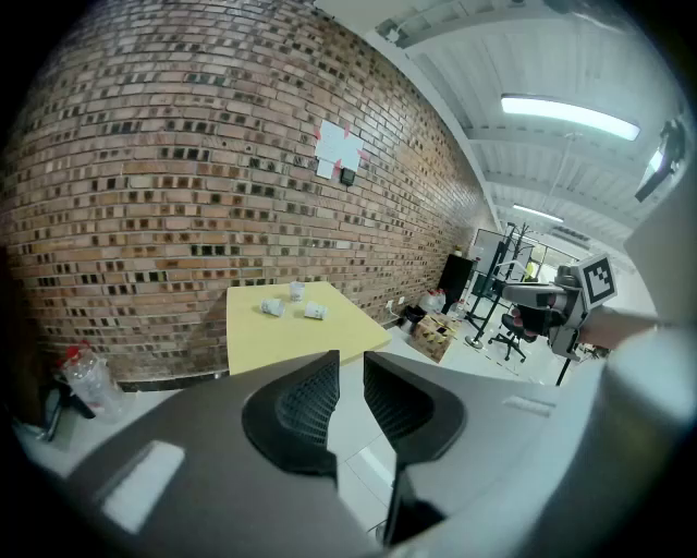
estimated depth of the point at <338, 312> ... 0.772 m
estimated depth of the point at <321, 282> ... 1.071 m
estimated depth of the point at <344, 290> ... 1.268 m
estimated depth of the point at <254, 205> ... 0.685 m
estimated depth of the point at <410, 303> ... 2.113 m
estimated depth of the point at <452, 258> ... 2.372 m
